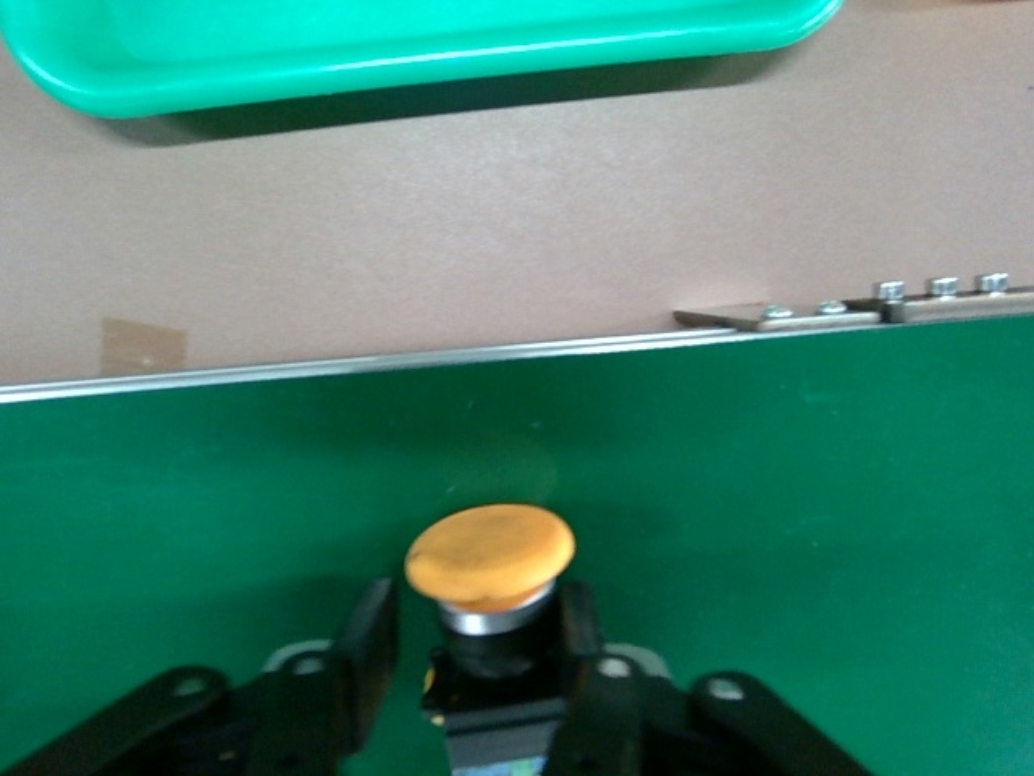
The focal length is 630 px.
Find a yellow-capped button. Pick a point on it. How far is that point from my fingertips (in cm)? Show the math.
Where the fingertips would meet: at (479, 618), depth: about 16.4 cm
Yellow-capped button: at (482, 558), depth: about 13.7 cm
Ahead = object depth - fingertip depth = 13.7 - 16.4 = -2.7 cm
Right of the fingertips: about 0.2 cm
Down from the fingertips: about -2.3 cm
Distance = sqrt(ahead^2 + right^2 + down^2) = sqrt((-2.7)^2 + 0.2^2 + (-2.3)^2) = 3.6 cm
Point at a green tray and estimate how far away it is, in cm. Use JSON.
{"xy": [113, 57], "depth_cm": 19.5}
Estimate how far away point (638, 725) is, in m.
0.097
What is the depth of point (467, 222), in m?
0.217
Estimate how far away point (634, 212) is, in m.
0.218
